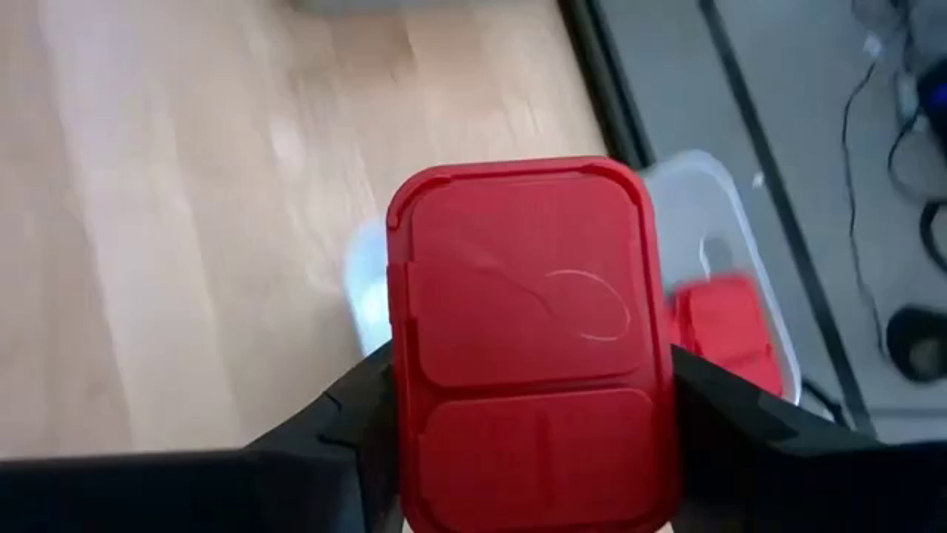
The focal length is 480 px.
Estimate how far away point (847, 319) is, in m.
1.481
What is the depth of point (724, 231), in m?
0.250
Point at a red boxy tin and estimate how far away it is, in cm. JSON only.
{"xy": [521, 341], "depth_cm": 7.7}
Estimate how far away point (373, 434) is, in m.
0.069
